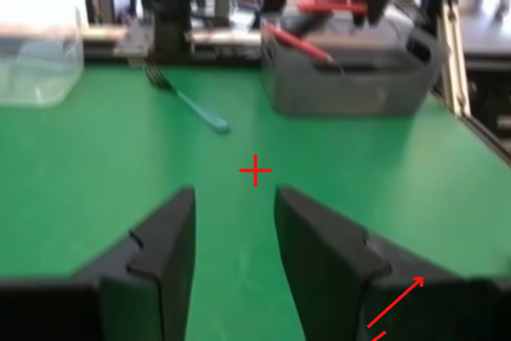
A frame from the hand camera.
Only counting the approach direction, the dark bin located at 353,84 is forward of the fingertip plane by 308 mm.
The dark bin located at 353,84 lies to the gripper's right.
